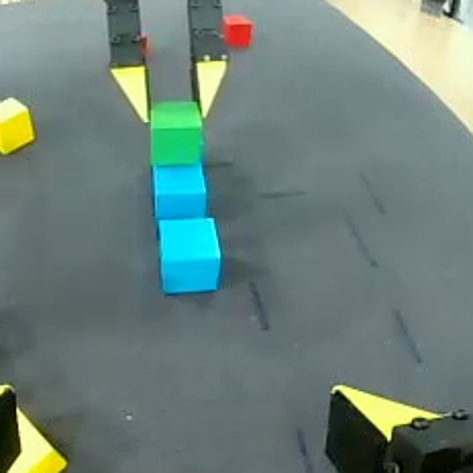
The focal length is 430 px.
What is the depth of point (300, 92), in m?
0.40
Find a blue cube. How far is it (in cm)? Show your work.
Location: (190, 245)
Edges: (190, 219), (190, 292)
Size in the image = 292 - 219 = 73 px
Real size ≈ 4.0 cm
Distance from the camera = focal length * real size / size in the image = 430 * 4.0 / 73 = 23.6 cm
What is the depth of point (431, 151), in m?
0.35
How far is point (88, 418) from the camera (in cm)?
19.0
